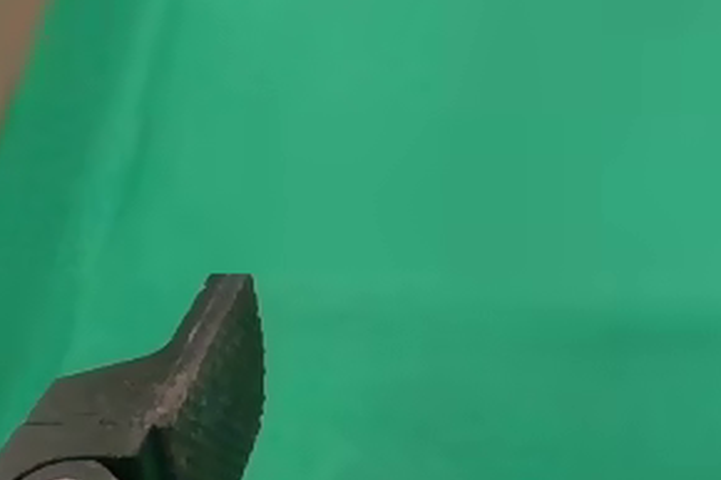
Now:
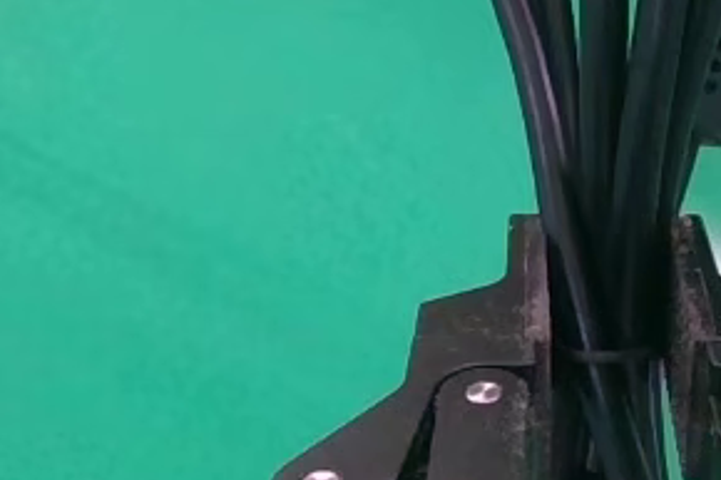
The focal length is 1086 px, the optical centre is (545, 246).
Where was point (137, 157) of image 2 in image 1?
out of view
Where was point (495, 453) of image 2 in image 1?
on the gripper
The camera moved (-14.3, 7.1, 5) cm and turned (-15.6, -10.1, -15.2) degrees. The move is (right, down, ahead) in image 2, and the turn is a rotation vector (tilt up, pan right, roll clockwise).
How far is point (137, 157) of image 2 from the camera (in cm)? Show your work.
Same point in image 1: out of view, so can't triangulate
Depth ~ 34.9 cm
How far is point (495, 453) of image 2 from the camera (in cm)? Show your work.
Same point in image 1: it moves with the camera, so can't triangulate
Depth ~ 11.0 cm
